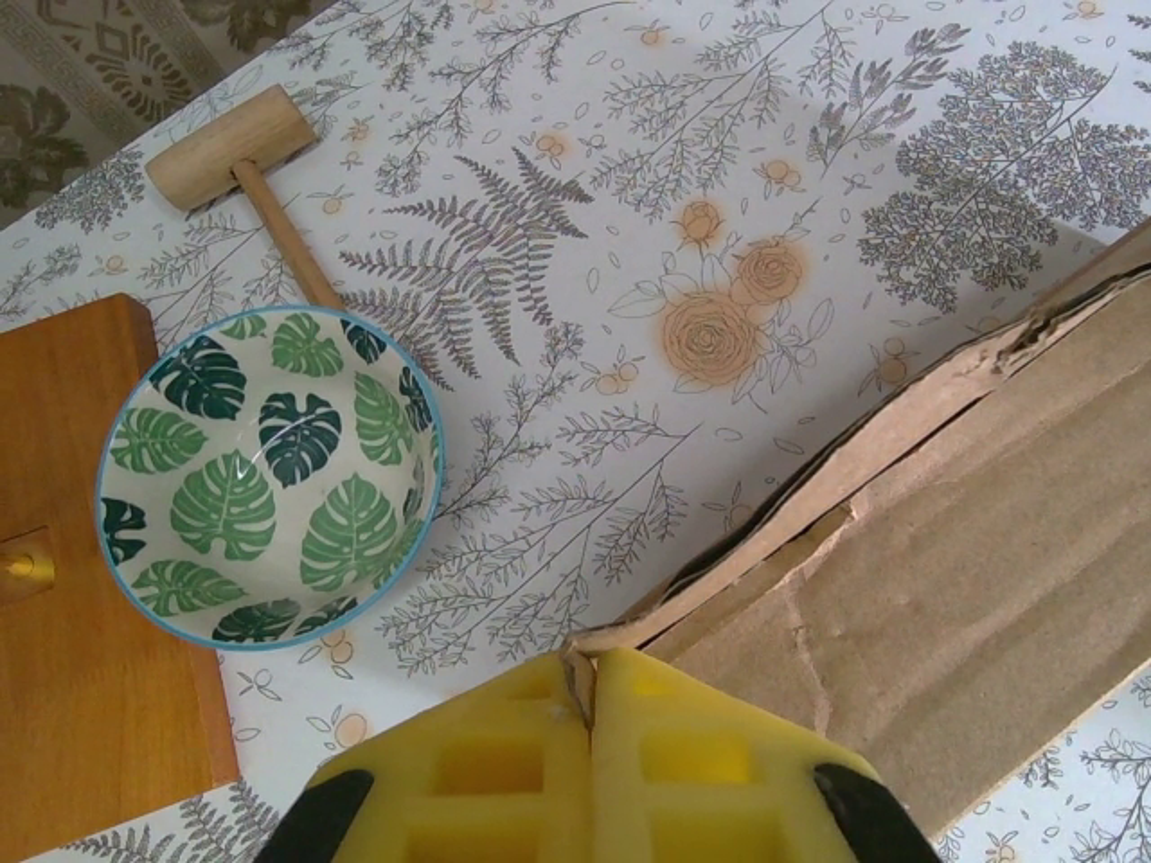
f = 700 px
How broad is the leaf-patterned bowl? (Unit: millimeters)
122 millimeters
Depth of the paper box from the viewer? (Unit: millimeters)
198 millimeters
Tell me how far into the scene the wooden handle @ (313, 283) sits, measured from the camera. (Unit: millimeters)
306 millimeters
